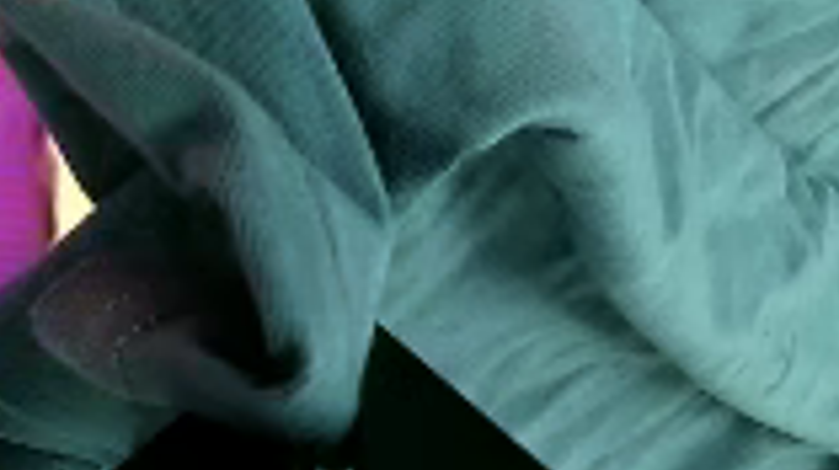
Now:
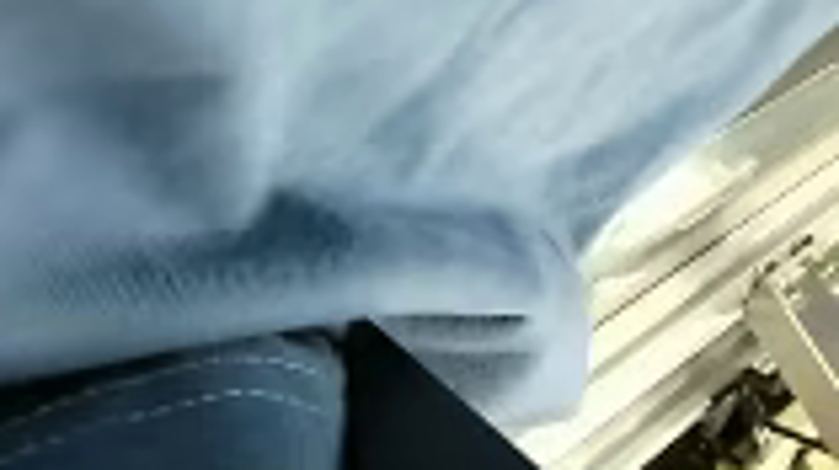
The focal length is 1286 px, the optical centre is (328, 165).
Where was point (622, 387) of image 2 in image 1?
out of view
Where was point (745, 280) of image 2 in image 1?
out of view
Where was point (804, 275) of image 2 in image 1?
out of view
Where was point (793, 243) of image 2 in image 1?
out of view
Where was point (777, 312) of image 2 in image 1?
out of view
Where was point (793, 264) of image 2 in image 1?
out of view
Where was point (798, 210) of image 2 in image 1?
out of view
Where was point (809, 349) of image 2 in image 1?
out of view
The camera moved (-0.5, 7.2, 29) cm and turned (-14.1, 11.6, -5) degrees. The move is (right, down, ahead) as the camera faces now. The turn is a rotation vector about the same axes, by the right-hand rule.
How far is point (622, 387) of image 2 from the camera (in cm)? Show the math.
In image 1: out of view, so can't triangulate
Depth ≈ 38.3 cm
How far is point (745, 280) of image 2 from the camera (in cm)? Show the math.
In image 1: out of view, so can't triangulate
Depth ≈ 40.9 cm
